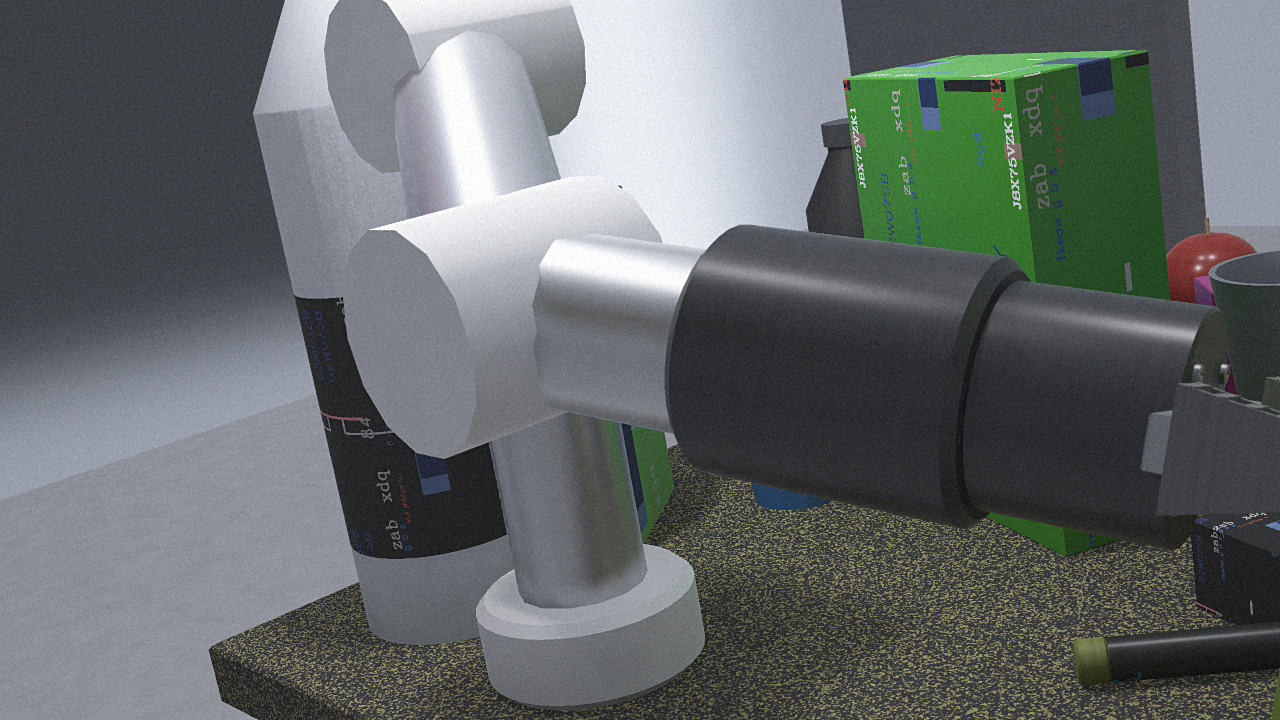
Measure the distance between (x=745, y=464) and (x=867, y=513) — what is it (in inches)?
13.81

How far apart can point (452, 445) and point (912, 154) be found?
0.329 meters

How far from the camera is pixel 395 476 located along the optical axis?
0.644m

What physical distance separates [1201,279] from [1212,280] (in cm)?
9.2

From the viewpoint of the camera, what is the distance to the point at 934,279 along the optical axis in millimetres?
363

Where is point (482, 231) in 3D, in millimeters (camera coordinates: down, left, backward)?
(-35, 43, -420)

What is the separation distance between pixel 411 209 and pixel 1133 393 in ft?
0.776

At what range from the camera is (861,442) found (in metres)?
0.362

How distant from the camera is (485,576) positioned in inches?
25.90

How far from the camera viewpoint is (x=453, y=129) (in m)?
0.486

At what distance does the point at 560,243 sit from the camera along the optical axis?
42.5 centimetres

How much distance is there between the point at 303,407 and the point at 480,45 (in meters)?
4.802

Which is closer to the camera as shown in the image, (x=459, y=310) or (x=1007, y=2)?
(x=459, y=310)

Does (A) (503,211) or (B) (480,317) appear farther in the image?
(A) (503,211)

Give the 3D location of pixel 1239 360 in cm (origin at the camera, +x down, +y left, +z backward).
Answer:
(0.0, -28.2, -72.4)

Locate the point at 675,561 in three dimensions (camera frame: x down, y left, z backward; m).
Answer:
(0.080, -0.014, -0.611)

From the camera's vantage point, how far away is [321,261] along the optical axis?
627 millimetres

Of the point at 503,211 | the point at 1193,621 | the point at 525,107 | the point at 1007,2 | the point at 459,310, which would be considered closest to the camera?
the point at 459,310

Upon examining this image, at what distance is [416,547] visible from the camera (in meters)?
0.651

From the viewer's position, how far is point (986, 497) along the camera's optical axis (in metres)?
0.362

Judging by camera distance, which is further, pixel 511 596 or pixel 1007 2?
pixel 1007 2

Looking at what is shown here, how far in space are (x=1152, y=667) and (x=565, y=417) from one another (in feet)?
0.727

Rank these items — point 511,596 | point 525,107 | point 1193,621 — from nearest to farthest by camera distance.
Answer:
point 525,107
point 1193,621
point 511,596
